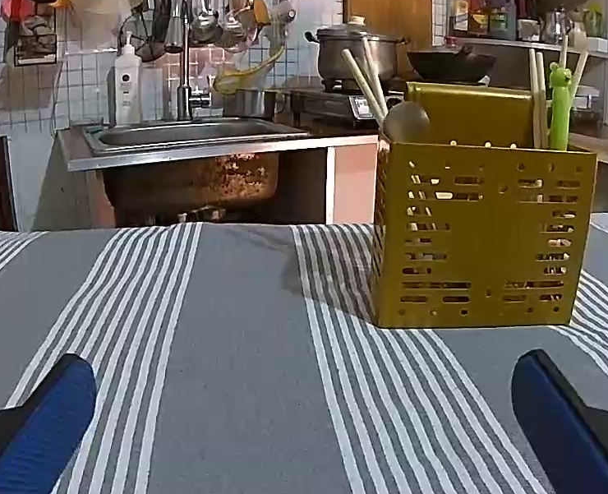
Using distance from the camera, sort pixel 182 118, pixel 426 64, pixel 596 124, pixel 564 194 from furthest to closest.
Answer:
pixel 596 124 > pixel 426 64 > pixel 182 118 > pixel 564 194

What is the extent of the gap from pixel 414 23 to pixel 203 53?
918 mm

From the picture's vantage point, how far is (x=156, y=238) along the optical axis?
0.473 metres

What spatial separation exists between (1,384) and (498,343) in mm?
318

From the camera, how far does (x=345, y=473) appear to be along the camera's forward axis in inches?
8.68

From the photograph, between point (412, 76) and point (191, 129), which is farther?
point (412, 76)

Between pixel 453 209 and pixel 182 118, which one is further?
pixel 182 118

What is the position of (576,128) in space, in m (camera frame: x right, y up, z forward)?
(1.003, 0.421, 1.639)

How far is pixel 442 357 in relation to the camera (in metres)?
0.310

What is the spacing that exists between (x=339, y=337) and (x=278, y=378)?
0.198 ft

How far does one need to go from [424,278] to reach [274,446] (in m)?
0.160

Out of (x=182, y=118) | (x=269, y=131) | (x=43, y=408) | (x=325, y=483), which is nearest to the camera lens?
(x=43, y=408)

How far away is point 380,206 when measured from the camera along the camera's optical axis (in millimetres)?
348

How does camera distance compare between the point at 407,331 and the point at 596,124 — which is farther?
the point at 596,124

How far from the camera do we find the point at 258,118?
5.074 ft

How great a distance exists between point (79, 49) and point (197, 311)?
1336 mm

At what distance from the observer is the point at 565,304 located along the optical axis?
34.3 cm

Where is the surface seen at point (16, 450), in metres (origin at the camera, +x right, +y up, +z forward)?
(-0.051, -0.037, 0.075)

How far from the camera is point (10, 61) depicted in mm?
1253

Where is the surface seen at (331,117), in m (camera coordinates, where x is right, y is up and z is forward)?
(0.078, 0.365, 1.408)

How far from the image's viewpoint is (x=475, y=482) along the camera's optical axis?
209mm

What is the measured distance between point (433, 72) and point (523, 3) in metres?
0.741

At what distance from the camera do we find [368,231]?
518 millimetres
